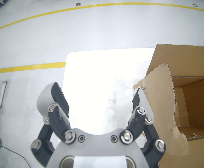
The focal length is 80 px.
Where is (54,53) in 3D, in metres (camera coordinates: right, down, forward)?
(-0.832, -0.543, 1.291)

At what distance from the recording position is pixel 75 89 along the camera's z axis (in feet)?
1.532

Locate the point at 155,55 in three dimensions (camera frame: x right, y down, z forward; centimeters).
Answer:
(17.1, -9.1, 24.2)

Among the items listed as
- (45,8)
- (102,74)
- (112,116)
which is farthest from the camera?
(45,8)

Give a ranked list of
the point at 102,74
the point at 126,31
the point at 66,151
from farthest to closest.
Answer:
the point at 126,31 → the point at 102,74 → the point at 66,151

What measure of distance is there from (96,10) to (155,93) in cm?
205.6

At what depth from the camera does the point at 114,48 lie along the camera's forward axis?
1256 mm

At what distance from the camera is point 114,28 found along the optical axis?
1.373 m

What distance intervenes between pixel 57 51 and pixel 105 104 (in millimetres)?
1355

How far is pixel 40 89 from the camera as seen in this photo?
1124 mm

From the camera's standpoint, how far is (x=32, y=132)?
956 mm

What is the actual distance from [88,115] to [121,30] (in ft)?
5.025

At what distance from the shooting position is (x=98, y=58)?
524mm

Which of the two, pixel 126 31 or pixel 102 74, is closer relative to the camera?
pixel 102 74

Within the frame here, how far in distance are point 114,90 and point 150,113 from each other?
1.224ft

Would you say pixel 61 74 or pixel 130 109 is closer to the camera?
pixel 130 109

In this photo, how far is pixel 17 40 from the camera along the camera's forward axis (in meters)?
1.431

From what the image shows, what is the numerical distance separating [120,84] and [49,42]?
5.298 ft

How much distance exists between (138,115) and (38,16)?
272.9 centimetres

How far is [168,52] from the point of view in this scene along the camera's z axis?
234 mm

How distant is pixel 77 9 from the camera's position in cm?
157.8

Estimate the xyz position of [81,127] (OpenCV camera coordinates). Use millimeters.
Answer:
(-113, 234, 406)

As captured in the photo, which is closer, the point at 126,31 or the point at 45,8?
the point at 126,31
